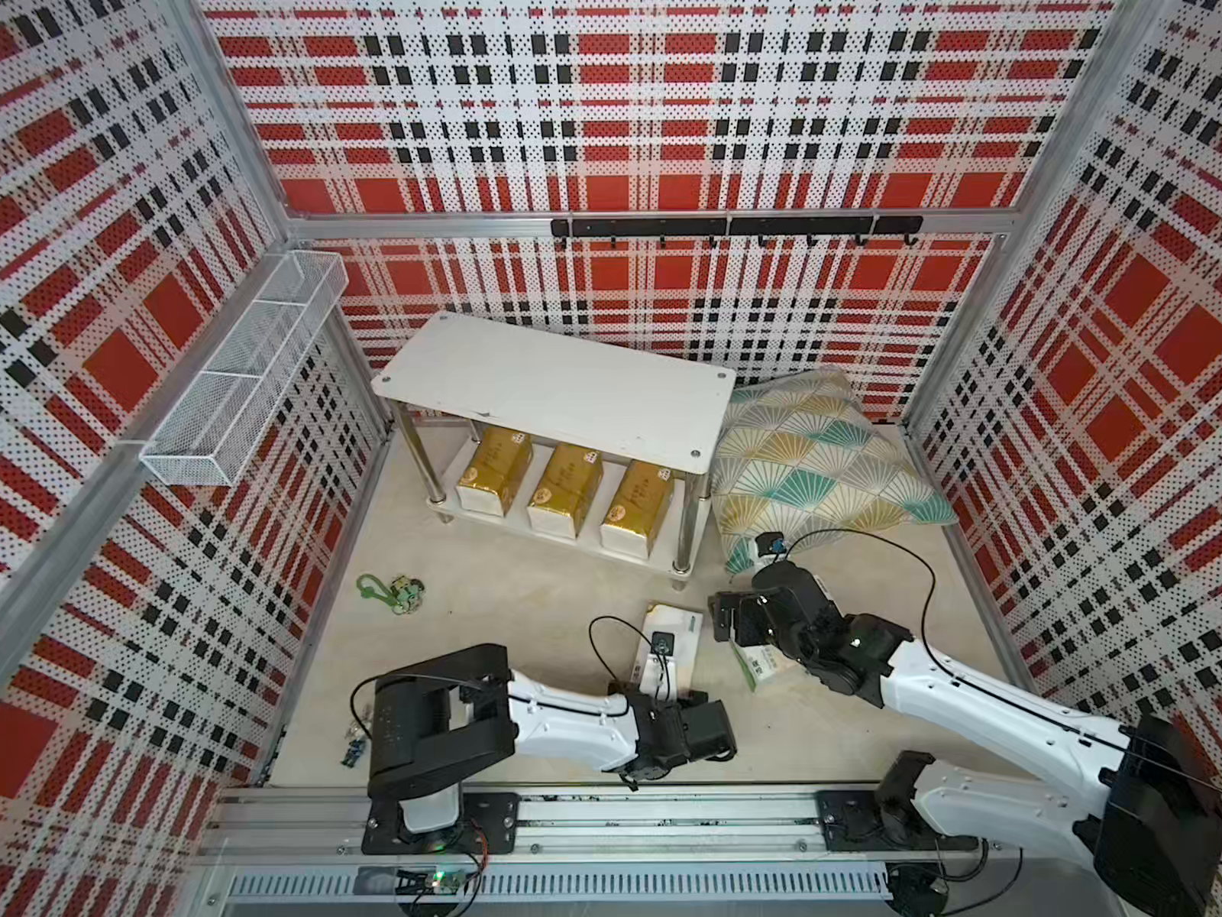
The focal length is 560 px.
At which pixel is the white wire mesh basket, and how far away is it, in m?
(208, 440), 0.694 m
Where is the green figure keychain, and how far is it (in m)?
(404, 595), 0.954 m
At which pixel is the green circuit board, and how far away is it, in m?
(407, 881), 0.735 m
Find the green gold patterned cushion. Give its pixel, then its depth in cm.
(800, 455), 95.3 cm
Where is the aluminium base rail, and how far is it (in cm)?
(674, 849), 74.3 cm
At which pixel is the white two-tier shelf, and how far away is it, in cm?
(604, 451), 74.3 cm
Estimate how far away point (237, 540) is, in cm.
81.7
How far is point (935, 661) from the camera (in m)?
0.537
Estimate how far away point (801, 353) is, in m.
1.171
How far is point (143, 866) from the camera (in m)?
0.651
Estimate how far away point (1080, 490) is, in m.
0.821
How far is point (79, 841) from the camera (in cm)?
57.7
